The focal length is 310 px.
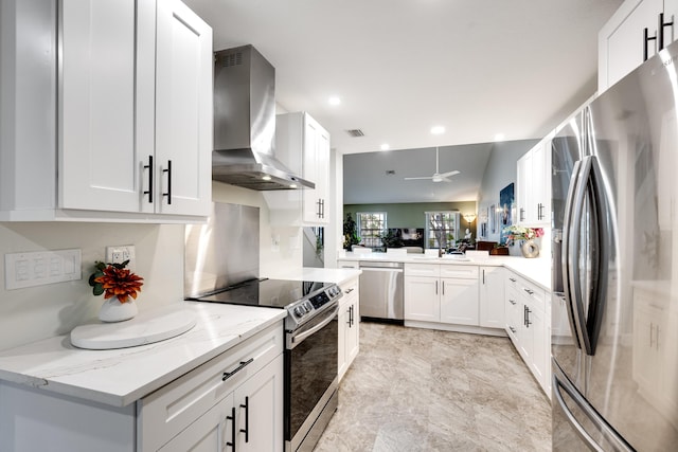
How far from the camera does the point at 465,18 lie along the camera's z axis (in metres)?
1.72

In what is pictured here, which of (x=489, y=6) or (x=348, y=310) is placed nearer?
(x=489, y=6)

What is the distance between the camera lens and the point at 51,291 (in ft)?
3.71

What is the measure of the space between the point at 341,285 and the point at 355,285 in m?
0.42

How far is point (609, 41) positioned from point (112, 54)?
7.19 ft

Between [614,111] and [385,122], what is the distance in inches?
96.7

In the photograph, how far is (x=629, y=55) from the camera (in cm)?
139

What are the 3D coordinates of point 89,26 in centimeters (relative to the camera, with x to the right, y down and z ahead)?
(-76, -61, 94)

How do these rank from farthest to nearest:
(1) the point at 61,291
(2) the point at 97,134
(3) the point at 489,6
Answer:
(3) the point at 489,6 → (1) the point at 61,291 → (2) the point at 97,134

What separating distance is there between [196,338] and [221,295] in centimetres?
74

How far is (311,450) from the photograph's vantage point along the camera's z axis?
1.82 m

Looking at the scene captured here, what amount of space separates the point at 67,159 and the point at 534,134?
422 cm

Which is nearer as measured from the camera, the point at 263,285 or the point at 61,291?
the point at 61,291

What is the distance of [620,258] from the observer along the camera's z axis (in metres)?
0.97

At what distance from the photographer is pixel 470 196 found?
11.4 meters

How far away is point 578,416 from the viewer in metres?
1.19

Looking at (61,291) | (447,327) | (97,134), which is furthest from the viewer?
(447,327)

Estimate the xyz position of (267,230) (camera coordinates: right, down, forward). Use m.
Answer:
(-0.61, 0.04, 2.67)

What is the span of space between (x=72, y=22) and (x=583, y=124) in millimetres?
1758

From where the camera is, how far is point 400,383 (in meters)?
2.64

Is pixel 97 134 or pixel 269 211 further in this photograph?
pixel 269 211

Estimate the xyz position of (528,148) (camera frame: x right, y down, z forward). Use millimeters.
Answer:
(3431, -1403, 5629)

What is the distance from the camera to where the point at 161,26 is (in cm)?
120
